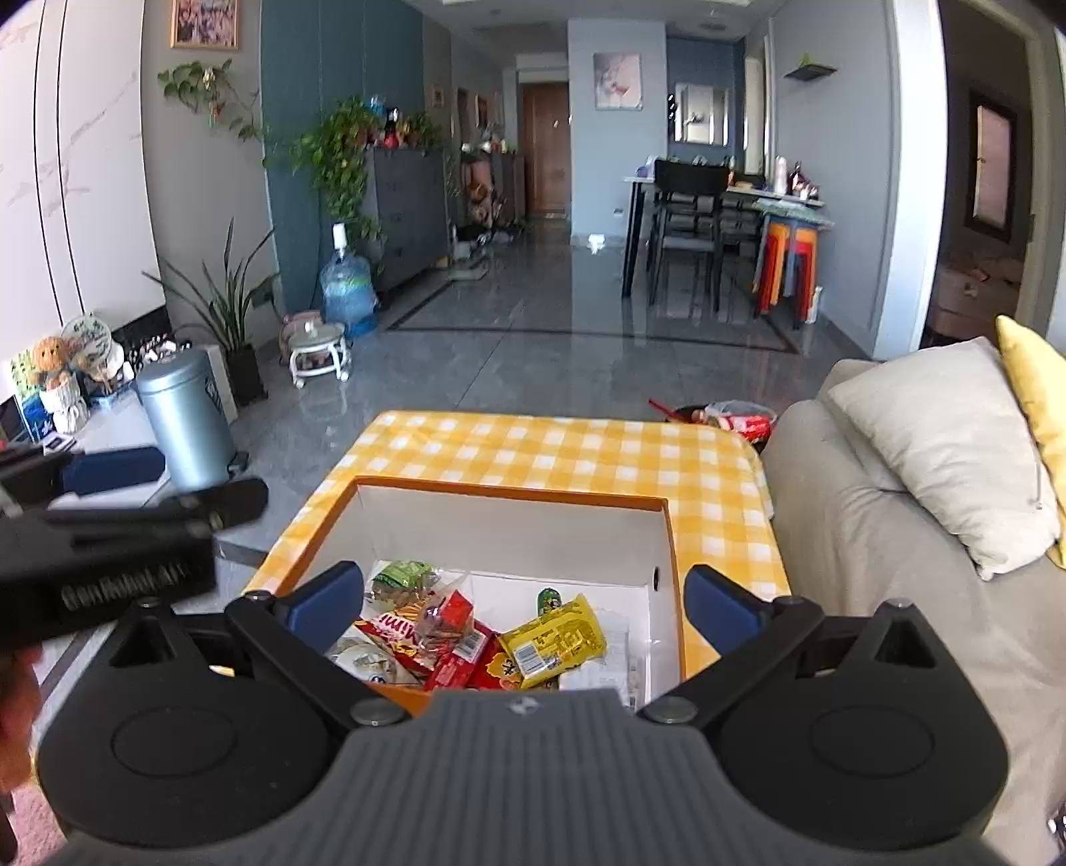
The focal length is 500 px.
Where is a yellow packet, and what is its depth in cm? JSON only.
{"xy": [560, 639], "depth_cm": 37.5}
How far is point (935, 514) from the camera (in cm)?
50.1
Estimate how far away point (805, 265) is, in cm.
223.5
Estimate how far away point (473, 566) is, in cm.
49.8
